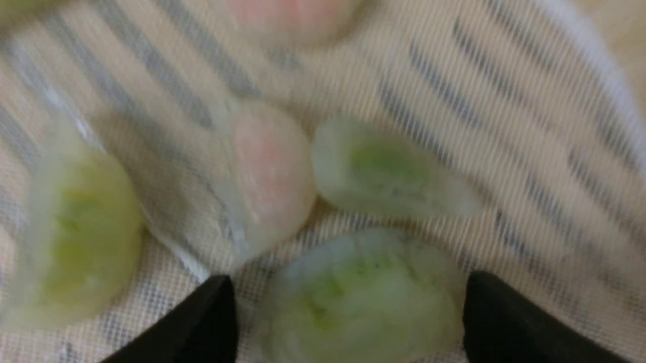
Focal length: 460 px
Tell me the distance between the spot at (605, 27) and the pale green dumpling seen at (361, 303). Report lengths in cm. 9 centimeters
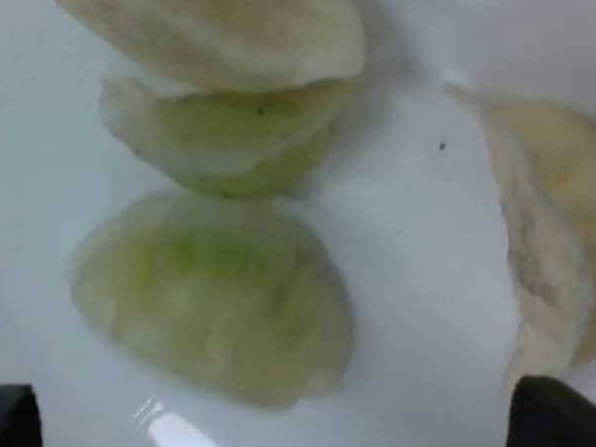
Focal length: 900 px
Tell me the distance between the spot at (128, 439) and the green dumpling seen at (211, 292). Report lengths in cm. 5 centimeters
